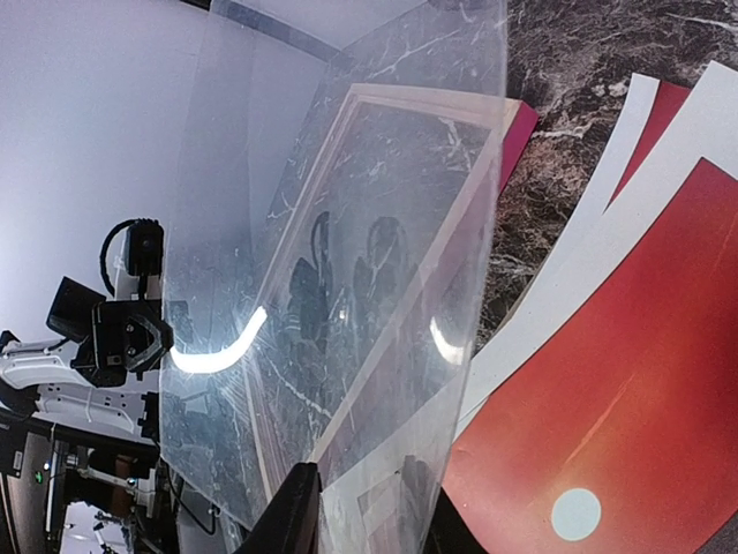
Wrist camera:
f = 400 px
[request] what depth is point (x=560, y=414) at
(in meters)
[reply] 0.161
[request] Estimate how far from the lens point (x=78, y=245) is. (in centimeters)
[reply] 65.9
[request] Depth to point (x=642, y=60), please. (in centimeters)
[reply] 15.9
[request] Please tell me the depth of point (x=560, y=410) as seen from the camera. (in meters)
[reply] 0.162
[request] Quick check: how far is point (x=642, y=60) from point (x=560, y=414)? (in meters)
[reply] 0.197
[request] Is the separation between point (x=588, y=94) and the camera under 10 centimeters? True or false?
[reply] false
